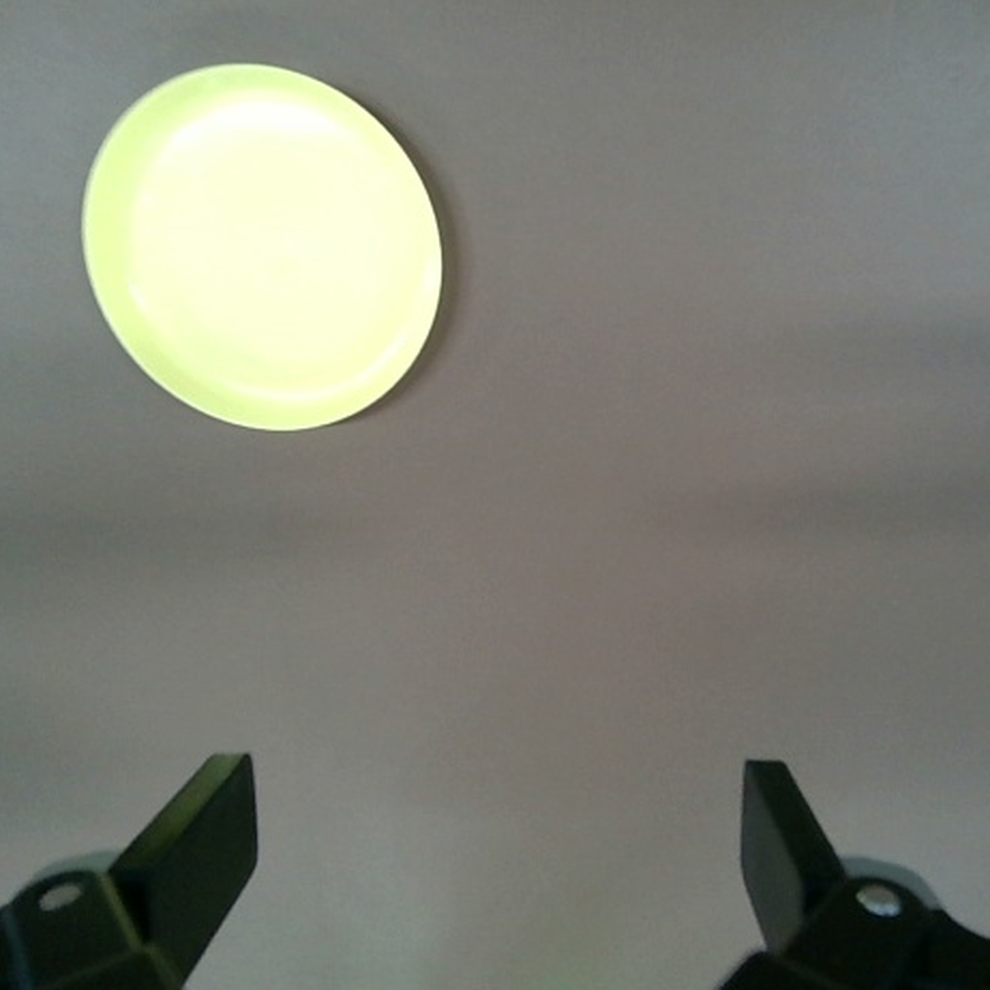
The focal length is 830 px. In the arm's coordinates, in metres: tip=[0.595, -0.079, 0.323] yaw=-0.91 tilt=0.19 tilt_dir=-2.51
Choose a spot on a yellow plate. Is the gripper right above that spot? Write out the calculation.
Yellow plate: at (260, 228)
Going straight down, the gripper lands at: (541, 413)
Error right in the image ≈ -0.148 m
Error up in the image ≈ 0.103 m
Image right, in the arm's axes = (cos(yaw), sin(yaw)) = (cos(-0.91), sin(-0.91)) = (0.614, -0.790)
Image up, in the arm's axes = (-sin(yaw), cos(yaw)) = (0.790, 0.614)
Move = error right * image right + error up * image up = -0.148 * (0.614, -0.790) + 0.103 * (0.790, 0.614) = (-0.010, 0.180) m
Goal = tip + move = (0.595, -0.079) + (-0.010, 0.180) = (0.585, 0.101) m
Length of the move = sqrt((-0.010)^2 + 0.180^2) = 0.180 m
Lined up (within 0.02 m)? 0.180 >= 0.02, so no
